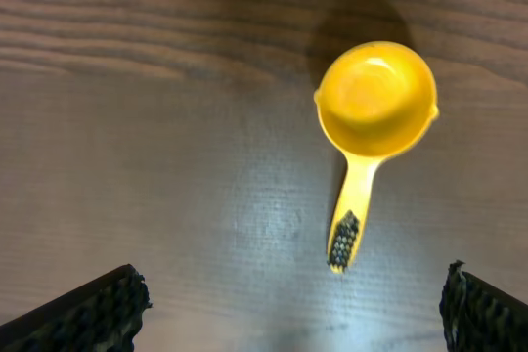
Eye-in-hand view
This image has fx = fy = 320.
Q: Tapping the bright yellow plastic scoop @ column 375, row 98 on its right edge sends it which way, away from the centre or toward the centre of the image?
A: Toward the centre.
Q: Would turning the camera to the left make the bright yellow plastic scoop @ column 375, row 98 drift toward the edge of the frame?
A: Yes.
